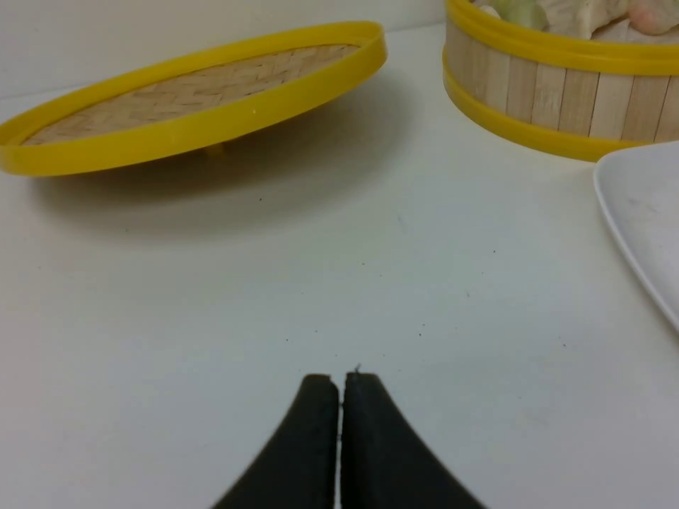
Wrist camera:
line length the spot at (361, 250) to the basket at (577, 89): 6.1 inches
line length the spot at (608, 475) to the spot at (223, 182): 11.0 inches
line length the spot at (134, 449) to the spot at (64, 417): 1.6 inches
